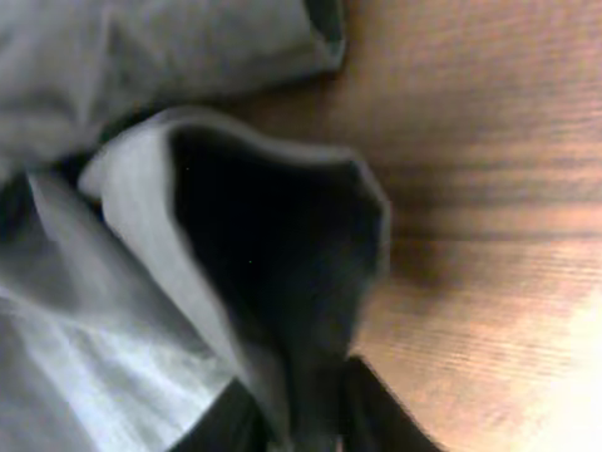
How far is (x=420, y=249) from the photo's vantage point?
0.414 feet

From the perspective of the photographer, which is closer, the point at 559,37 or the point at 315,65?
the point at 559,37

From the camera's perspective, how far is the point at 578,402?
0.353ft

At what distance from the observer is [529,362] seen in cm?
11.3

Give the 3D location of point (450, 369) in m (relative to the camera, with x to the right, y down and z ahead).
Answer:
(0.046, 0.044, 0.124)

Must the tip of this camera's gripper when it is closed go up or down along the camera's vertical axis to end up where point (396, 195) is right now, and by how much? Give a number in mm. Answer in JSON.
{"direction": "up", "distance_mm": 44}

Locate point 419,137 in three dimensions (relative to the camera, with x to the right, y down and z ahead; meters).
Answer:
(0.036, -0.027, 0.124)

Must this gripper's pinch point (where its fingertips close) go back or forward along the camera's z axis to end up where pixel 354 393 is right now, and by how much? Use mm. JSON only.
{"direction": "back", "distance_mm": 28}

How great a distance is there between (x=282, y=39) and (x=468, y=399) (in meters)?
0.129

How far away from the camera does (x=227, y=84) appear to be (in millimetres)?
150

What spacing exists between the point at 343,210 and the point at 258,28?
67mm

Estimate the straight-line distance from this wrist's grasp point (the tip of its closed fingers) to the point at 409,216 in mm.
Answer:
60

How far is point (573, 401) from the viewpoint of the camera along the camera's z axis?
4.27 inches

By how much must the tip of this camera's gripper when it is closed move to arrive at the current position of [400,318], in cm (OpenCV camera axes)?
(3.1, -0.5, 3.6)

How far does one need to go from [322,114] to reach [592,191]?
0.270ft

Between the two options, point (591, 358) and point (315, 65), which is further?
point (315, 65)

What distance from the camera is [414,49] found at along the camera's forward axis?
122 millimetres

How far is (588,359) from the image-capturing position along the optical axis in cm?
10.6

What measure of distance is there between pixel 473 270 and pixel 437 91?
2.13 inches

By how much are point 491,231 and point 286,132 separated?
2.99 inches

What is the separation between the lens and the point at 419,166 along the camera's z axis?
4.91 inches

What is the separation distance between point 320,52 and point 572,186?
3.38 inches

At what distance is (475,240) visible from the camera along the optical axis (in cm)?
11.8

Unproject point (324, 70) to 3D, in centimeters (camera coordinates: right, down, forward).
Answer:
(0.8, -5.3, 13.8)
